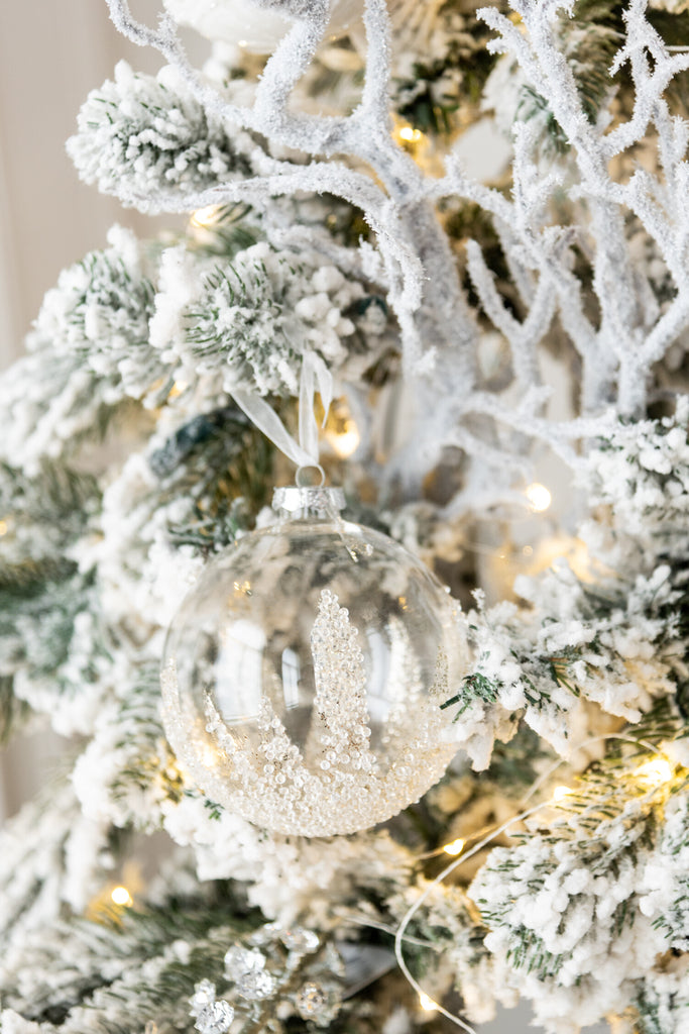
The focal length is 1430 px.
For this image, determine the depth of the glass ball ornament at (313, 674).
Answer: 0.374 m
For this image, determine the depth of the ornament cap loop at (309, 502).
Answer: 0.396 m
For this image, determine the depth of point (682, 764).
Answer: 0.398 m
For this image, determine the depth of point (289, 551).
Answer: 0.386 m
